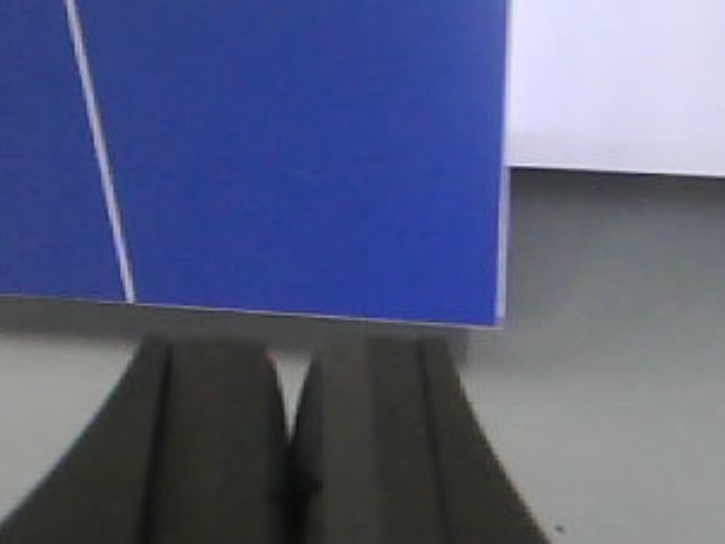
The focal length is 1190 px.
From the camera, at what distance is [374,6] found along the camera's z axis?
38.72 inches

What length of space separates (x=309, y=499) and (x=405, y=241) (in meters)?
1.063

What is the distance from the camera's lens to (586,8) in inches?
50.90

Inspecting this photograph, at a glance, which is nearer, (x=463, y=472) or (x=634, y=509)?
(x=463, y=472)

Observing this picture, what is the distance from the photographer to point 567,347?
136.3 cm

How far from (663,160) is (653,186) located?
4.35 inches

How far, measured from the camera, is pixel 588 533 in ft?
3.983

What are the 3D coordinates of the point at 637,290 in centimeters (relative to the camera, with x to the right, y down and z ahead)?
(31.8, 1.9, 141.6)

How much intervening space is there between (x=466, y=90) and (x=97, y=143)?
0.356 meters

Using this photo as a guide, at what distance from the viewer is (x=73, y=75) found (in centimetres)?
107.2

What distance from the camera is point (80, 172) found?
1.150 meters

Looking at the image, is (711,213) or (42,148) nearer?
(42,148)

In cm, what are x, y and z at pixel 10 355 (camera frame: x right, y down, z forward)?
(-39.2, 9.2, 133.5)

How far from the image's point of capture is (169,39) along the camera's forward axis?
103.0cm

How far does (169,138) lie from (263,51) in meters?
0.141

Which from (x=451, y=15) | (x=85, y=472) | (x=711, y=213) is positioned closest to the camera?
(x=85, y=472)

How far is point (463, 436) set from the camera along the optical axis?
10.0 centimetres

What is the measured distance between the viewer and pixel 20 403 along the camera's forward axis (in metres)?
1.305

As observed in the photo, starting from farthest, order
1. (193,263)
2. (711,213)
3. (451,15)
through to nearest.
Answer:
1. (711,213)
2. (193,263)
3. (451,15)

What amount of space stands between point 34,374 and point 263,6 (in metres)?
0.541

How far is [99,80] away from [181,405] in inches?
39.82

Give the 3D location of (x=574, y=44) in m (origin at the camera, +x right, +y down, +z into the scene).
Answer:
(0.238, -0.255, 1.326)

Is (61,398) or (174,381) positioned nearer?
(174,381)
